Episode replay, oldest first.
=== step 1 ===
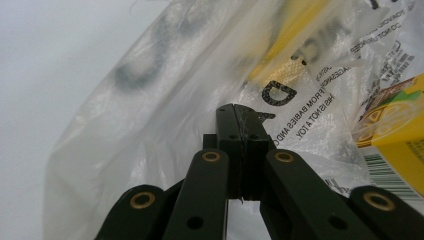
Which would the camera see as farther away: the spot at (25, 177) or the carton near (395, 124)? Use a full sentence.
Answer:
Looking at the spot at (25, 177) and the carton near (395, 124), the one further back is the carton near (395, 124).
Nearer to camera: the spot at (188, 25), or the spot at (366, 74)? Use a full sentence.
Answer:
Of the spot at (366, 74) and the spot at (188, 25), the one nearer the lens is the spot at (188, 25).
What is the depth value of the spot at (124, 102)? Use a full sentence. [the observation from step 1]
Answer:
The image puts the spot at (124, 102) at a depth of 90 mm.
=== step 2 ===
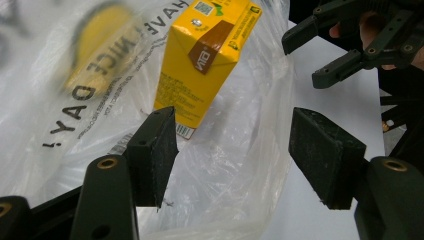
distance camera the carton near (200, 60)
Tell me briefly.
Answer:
The depth of the carton near (200, 60) is 124 mm.
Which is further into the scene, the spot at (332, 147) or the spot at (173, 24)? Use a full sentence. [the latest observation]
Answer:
Checking the spot at (332, 147) against the spot at (173, 24), the farther from the camera turns out to be the spot at (173, 24).
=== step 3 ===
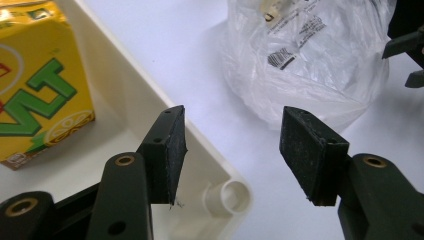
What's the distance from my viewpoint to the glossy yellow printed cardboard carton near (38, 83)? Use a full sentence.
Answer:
The range from the camera to the glossy yellow printed cardboard carton near (38, 83) is 109 mm.
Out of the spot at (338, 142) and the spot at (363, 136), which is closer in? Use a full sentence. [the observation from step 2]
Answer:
Comparing the spot at (338, 142) and the spot at (363, 136), the smaller distance from the camera belongs to the spot at (338, 142).
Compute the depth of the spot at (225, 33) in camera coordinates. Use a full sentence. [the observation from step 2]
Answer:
The camera is separated from the spot at (225, 33) by 121 mm.
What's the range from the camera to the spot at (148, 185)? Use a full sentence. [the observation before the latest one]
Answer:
The distance between the lens and the spot at (148, 185) is 75 mm.
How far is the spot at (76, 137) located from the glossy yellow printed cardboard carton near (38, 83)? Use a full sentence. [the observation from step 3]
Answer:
The straight-line distance between the spot at (76, 137) and the glossy yellow printed cardboard carton near (38, 83) is 76 mm.
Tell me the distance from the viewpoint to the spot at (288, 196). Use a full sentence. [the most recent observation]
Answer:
Measured from the camera, the spot at (288, 196) is 221 mm away.
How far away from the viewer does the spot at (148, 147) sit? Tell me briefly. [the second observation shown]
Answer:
The spot at (148, 147) is at a depth of 72 mm.
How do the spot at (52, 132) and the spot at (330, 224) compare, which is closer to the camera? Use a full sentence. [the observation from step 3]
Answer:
Comparing how far the spot at (52, 132) and the spot at (330, 224) are from the camera, the nearer is the spot at (52, 132).
